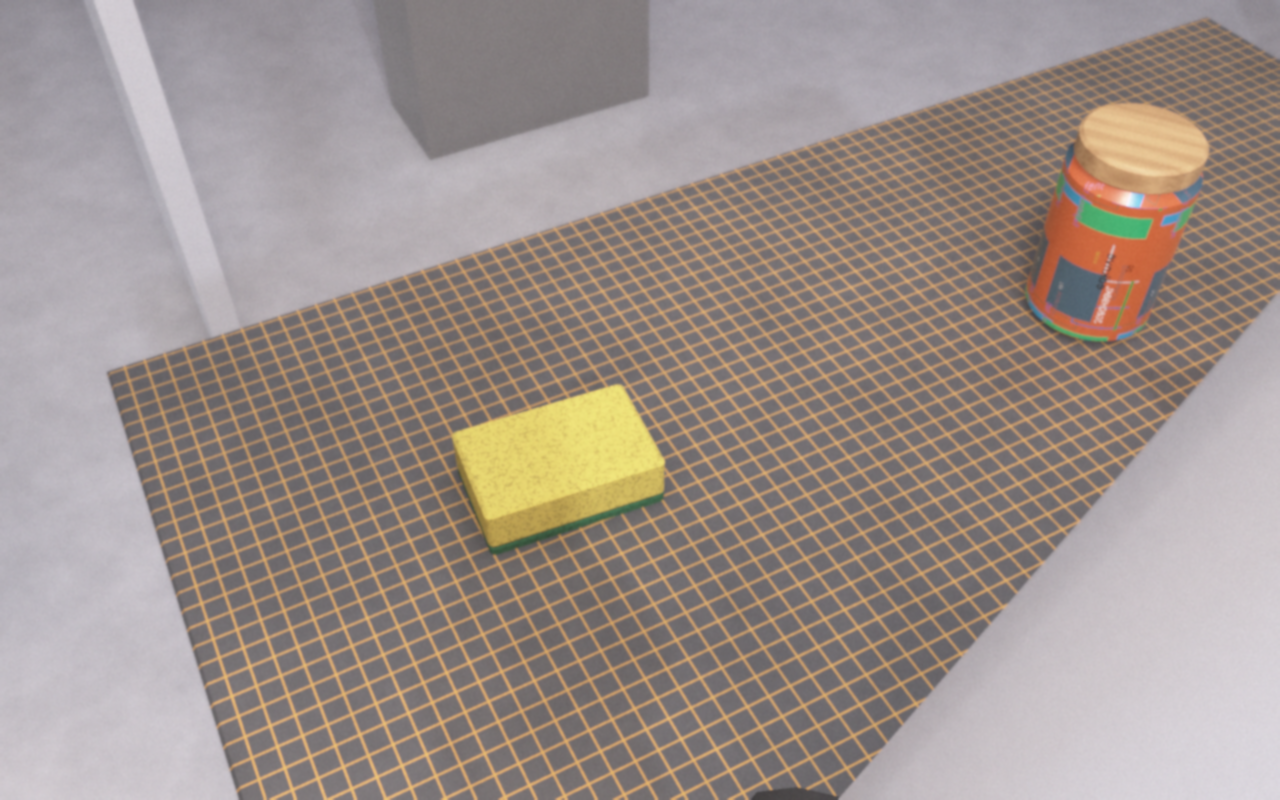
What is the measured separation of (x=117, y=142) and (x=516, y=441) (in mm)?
1752

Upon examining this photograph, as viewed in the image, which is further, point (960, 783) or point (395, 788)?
point (395, 788)

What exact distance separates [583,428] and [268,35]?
197.3 cm

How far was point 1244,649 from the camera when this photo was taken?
11.0 centimetres

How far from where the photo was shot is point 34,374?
5.533ft

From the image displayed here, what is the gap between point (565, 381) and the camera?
26.58 inches

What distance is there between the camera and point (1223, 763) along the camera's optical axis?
0.12 metres

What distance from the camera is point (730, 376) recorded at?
67.7 centimetres

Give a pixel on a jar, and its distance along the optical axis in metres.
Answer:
[1116,220], 0.629 metres

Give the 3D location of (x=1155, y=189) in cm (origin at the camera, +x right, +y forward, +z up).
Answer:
(26.2, 61.5, 10.7)

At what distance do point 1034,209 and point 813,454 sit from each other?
26.5 cm

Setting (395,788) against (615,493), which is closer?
(395,788)

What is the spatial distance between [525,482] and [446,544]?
0.173ft

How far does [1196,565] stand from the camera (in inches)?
4.50

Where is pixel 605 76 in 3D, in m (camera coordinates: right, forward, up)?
(-0.060, 2.087, 0.558)

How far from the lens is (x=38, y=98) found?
2.17m

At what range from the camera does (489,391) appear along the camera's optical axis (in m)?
0.67

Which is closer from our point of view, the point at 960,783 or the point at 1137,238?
the point at 960,783
